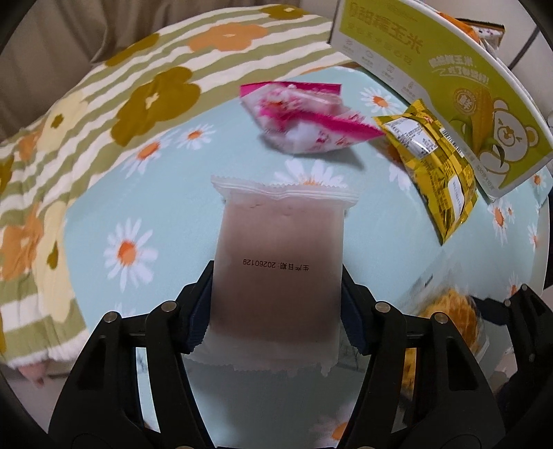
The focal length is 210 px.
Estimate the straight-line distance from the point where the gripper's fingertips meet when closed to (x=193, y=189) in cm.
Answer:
8.4

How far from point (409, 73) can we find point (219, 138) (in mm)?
220

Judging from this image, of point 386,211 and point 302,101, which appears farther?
point 386,211

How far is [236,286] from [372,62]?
11.19 inches

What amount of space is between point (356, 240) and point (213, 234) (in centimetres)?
9.9

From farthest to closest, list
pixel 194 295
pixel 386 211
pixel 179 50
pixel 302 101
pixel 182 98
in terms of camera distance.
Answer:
pixel 179 50
pixel 182 98
pixel 386 211
pixel 302 101
pixel 194 295

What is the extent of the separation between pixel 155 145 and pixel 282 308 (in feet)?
0.598

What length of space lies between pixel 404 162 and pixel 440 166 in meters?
0.034

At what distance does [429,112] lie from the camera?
0.519 feet

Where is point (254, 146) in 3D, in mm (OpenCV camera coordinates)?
(-19, -53, 168)

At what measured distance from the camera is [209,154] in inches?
6.46

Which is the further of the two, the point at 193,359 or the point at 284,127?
the point at 284,127

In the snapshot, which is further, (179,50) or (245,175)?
(179,50)

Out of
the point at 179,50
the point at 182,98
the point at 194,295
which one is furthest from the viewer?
the point at 179,50

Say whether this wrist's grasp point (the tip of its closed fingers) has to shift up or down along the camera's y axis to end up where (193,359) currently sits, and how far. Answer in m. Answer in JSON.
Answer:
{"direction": "down", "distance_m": 0.059}

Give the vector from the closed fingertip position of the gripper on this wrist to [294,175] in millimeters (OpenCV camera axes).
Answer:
(13, -62, 28)

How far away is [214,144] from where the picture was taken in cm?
16.8

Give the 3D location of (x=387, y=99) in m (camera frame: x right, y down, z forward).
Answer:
(0.132, -0.134, 0.205)

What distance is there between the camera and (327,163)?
164mm

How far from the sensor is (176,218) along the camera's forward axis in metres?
0.143

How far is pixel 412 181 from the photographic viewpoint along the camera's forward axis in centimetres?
16.4

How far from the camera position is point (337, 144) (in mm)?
141

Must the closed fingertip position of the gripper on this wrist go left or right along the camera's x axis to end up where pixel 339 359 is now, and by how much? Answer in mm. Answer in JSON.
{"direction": "right", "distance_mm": 42}

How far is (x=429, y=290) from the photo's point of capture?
128 mm

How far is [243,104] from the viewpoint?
19.1 centimetres

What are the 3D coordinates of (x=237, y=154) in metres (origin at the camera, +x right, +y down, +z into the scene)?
(-0.031, -0.045, 0.164)

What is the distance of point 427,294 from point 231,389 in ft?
0.523
